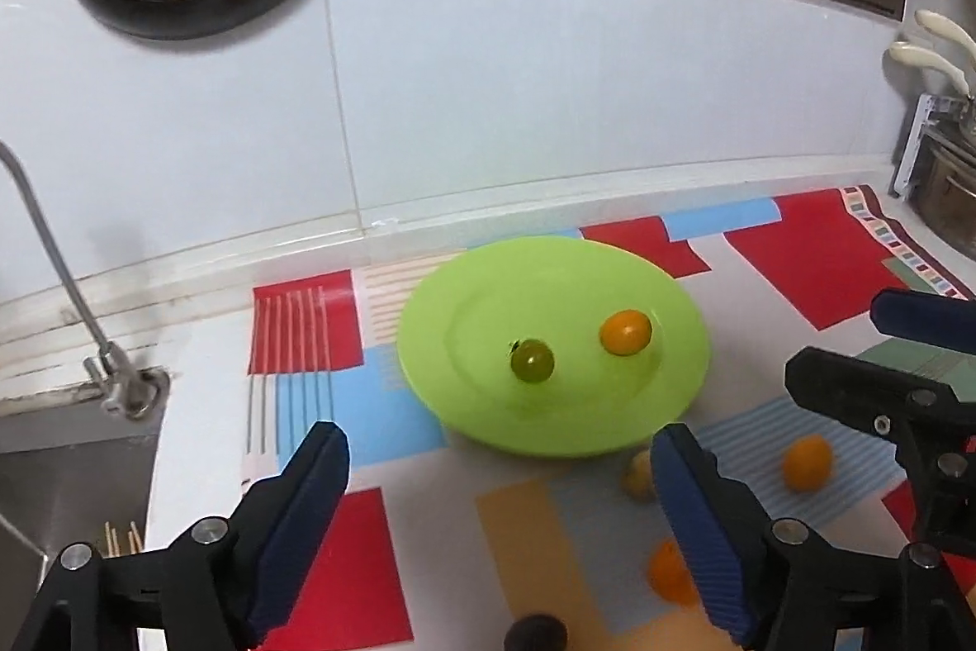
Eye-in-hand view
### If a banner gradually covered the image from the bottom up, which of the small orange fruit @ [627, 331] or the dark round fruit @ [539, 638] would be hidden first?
The dark round fruit.

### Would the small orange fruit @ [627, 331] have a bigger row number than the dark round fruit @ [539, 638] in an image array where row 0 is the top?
No.

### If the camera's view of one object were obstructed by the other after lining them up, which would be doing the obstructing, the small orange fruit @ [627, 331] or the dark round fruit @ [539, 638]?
The dark round fruit.

